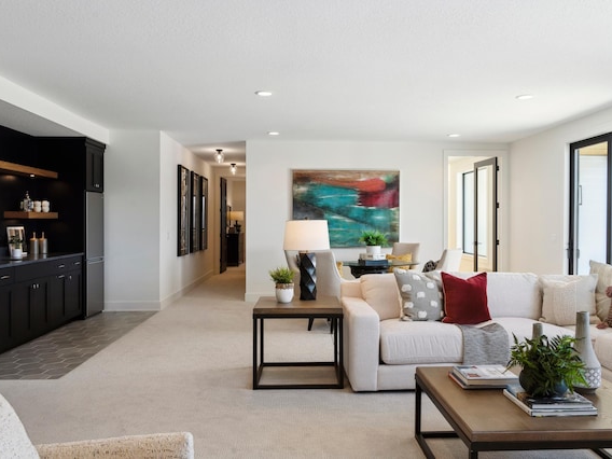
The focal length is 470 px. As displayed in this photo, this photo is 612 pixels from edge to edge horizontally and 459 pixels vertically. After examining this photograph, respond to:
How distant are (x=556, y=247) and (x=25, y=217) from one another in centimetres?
677

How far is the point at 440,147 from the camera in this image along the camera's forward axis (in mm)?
7686

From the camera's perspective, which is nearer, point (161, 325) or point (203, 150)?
point (161, 325)

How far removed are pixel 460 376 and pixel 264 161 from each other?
5.64 meters

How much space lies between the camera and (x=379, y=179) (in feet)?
25.1

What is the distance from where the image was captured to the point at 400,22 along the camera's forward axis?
9.81 ft

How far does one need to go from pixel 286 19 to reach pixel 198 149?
5711 mm

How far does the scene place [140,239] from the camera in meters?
6.68

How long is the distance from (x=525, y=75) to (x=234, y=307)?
15.9ft

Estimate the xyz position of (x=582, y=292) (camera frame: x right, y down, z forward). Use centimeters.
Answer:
(225, 51, 375)

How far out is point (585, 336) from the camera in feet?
7.44

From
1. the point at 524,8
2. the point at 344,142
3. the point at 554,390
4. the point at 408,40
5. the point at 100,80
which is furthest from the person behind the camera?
the point at 344,142

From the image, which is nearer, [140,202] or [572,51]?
[572,51]

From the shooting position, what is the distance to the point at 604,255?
5505 millimetres

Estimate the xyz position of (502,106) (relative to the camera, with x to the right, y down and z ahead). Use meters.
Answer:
(2.20, -1.38, 5.18)

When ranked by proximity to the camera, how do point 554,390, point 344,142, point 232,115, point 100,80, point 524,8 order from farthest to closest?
point 344,142 → point 232,115 → point 100,80 → point 524,8 → point 554,390

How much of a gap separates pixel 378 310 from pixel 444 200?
14.3 feet

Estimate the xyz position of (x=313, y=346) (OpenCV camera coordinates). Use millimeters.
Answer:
(72, 1185, 4730)

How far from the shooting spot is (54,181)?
606 cm

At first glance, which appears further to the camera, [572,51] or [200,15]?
[572,51]

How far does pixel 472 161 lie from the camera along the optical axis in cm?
973

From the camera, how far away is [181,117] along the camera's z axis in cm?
586

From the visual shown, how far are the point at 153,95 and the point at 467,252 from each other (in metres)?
7.68
